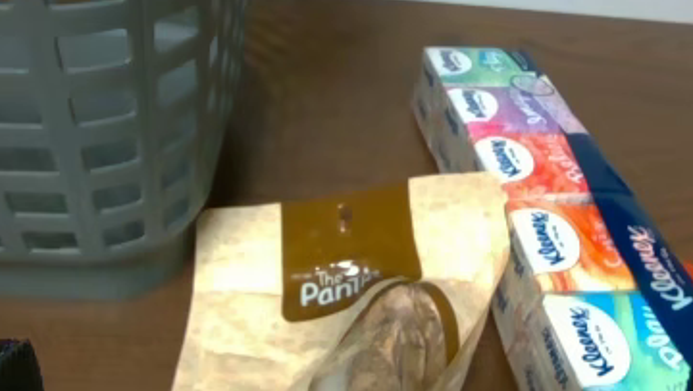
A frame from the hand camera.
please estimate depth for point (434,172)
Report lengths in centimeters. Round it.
40 cm.
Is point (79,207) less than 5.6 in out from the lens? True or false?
False.
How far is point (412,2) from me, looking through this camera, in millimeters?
601 mm.
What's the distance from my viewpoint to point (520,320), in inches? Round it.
11 in.
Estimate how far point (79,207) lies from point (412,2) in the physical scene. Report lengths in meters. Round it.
0.44 m.
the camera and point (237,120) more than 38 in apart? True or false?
False.
